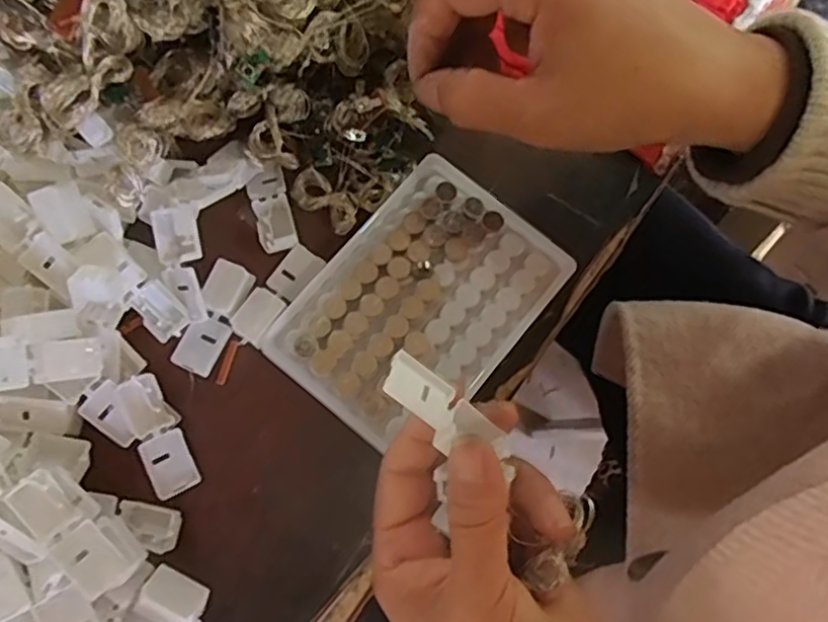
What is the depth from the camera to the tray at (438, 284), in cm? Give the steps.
Edges: (505, 205), (333, 413)
True size across the line of sight ~ 13.0 cm
Apparent size = sqrt((505 - 333)**2 + (413 - 205)**2) = 270 px
Focal length ~ 650 px
Depth = focal length * true size / apparent size = 650 * 13.0 / 270 = 31.3 cm
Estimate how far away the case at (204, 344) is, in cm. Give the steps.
Edges: (215, 319), (187, 371)
True size across the line of sight ~ 2.8 cm
Apparent size = sqrt((215 - 187)**2 + (371 - 319)**2) = 59 px
Depth = focal length * true size / apparent size = 650 * 2.8 / 59 = 30.8 cm
